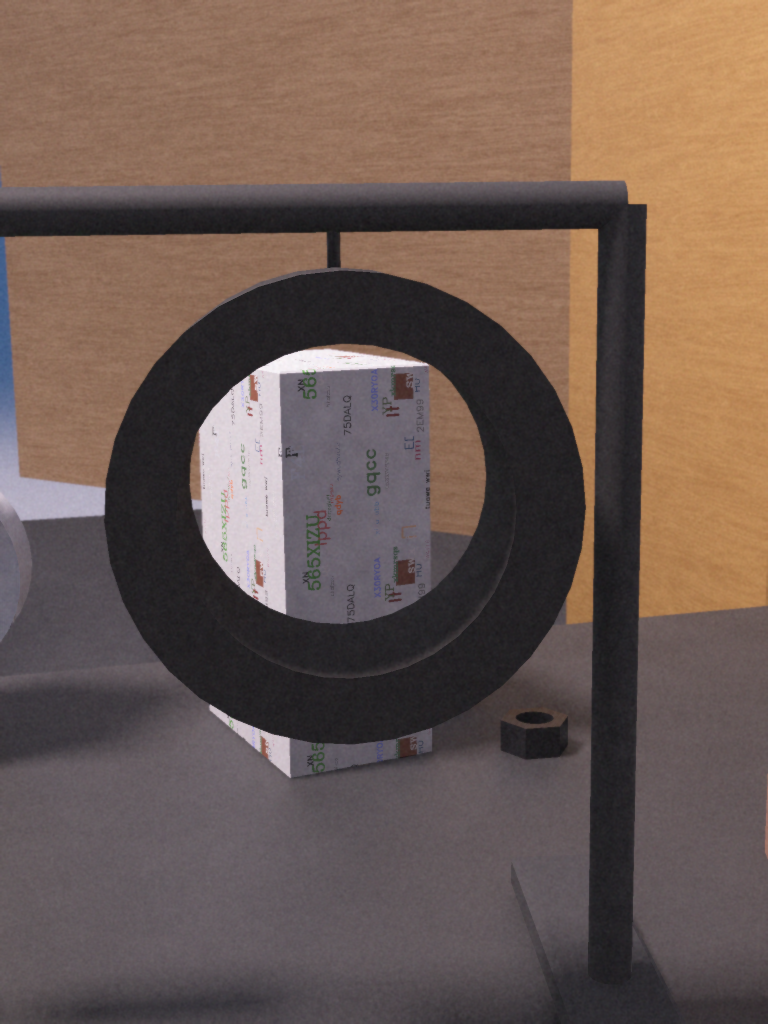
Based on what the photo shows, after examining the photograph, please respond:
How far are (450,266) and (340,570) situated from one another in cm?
402.0

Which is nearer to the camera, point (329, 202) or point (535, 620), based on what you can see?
point (535, 620)

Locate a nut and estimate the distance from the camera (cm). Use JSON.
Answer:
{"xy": [534, 733], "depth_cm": 59.1}

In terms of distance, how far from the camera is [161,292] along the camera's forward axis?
17.324 ft

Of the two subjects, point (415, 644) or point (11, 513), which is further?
point (11, 513)

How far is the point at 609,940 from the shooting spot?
387 millimetres

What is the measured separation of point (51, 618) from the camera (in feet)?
11.981

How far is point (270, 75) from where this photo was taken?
481.4 centimetres

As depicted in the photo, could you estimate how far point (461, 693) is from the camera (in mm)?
327

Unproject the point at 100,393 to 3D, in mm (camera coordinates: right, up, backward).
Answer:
(-1109, 464, -5564)

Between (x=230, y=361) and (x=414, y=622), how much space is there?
0.086 metres

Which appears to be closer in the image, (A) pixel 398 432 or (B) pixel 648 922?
(B) pixel 648 922

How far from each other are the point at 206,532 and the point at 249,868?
7.45 inches

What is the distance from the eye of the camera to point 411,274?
15.080 ft

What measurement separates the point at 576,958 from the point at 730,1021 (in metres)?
0.045

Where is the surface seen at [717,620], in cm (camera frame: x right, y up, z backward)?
(18.9, -6.2, -80.6)

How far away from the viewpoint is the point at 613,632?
0.371m

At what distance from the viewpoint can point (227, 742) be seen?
2.030 ft
